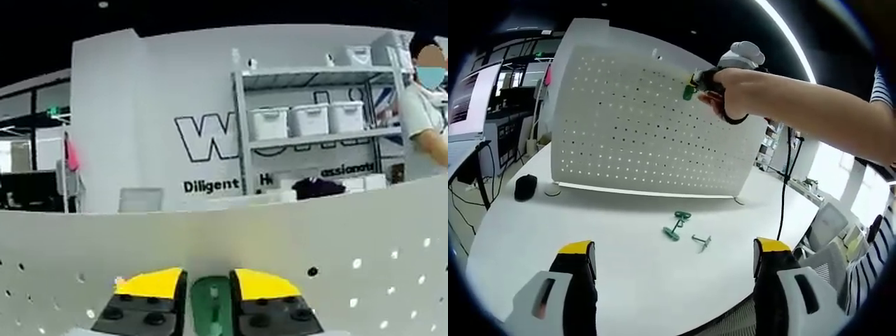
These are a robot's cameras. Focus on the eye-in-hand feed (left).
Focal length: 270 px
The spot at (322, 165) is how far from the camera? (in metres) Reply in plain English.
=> The distance between the camera and the spot at (322, 165) comes out to 2.70 m.
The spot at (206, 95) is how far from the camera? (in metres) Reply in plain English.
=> The distance between the camera and the spot at (206, 95) comes out to 2.62 m.
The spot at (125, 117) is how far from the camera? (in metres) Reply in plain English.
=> The distance between the camera and the spot at (125, 117) comes out to 2.48 m.
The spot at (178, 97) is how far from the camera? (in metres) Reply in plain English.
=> The distance between the camera and the spot at (178, 97) comes out to 2.61 m.
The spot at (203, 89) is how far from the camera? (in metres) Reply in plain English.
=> The distance between the camera and the spot at (203, 89) comes out to 2.62 m.
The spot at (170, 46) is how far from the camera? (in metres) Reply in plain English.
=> The distance between the camera and the spot at (170, 46) comes out to 2.60 m.
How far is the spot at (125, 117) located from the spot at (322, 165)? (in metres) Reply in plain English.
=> The 3D distance between the spot at (125, 117) and the spot at (322, 165) comes to 2.06 m.
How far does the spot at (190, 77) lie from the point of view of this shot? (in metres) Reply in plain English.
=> From the viewpoint of this photo, the spot at (190, 77) is 2.61 m away.
